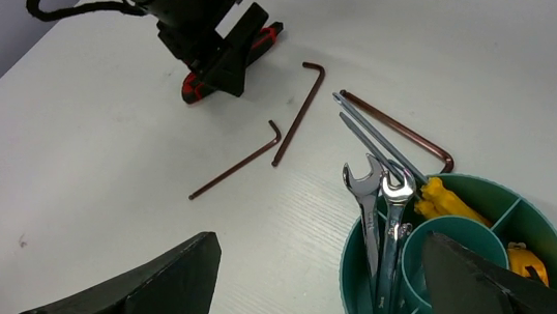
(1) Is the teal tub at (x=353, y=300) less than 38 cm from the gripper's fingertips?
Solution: yes
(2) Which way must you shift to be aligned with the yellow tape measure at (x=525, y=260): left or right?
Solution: right
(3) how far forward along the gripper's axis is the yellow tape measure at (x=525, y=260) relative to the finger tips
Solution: ~2.3 in
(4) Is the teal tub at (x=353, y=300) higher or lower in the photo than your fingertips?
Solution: lower
